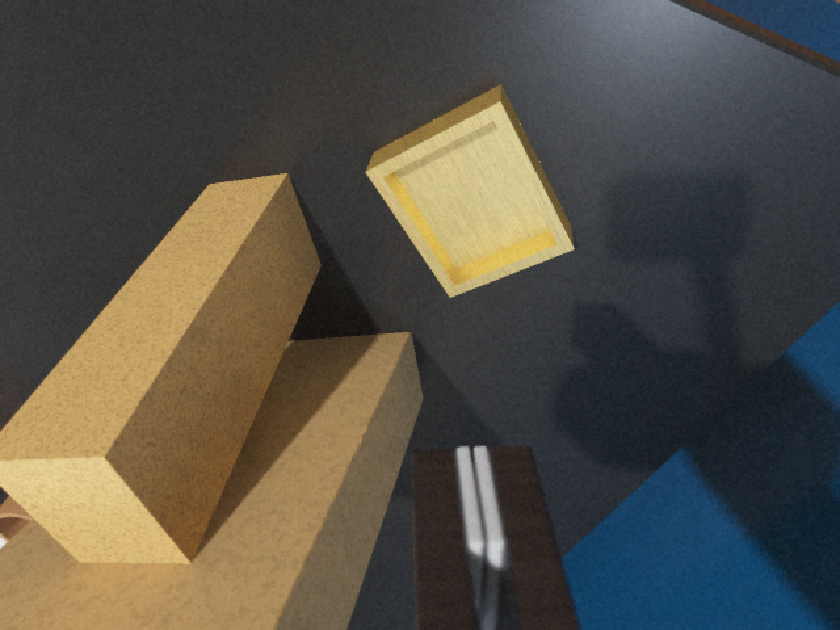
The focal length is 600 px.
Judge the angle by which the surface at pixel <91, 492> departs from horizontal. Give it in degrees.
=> ~0 degrees.
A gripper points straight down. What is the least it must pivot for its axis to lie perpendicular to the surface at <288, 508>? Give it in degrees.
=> ~73 degrees.
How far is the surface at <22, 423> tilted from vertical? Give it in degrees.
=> ~0 degrees.
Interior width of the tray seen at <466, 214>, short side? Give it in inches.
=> ~2 inches.
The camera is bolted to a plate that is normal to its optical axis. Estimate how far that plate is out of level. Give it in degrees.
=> ~40 degrees.
